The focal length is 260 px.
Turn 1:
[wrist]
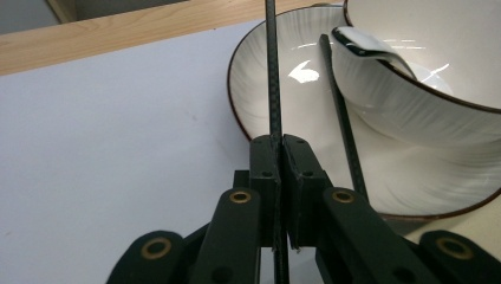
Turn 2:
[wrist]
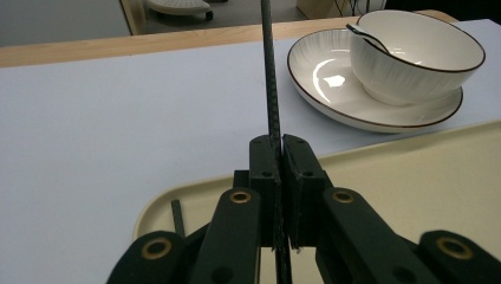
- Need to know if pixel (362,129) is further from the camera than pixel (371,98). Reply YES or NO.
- NO
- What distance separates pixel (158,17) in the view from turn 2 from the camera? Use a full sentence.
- The picture puts pixel (158,17) in the view from turn 2 at a depth of 174.7 cm.
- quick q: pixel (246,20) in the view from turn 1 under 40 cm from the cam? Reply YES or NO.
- YES
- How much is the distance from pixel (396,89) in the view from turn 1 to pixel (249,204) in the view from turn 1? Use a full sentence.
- Taking depth into account, pixel (396,89) in the view from turn 1 and pixel (249,204) in the view from turn 1 are 8.8 cm apart.
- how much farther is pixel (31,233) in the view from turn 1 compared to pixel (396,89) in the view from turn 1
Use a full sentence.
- How much farther pixel (31,233) in the view from turn 1 is than pixel (396,89) in the view from turn 1 from the camera: 2.3 cm.
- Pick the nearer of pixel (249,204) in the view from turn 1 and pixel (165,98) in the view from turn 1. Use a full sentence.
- The nearer to the camera, of pixel (249,204) in the view from turn 1 and pixel (165,98) in the view from turn 1, is pixel (249,204) in the view from turn 1.
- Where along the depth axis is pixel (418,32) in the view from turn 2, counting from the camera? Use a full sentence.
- From where the picture was taken, pixel (418,32) in the view from turn 2 is about 27.7 cm away.
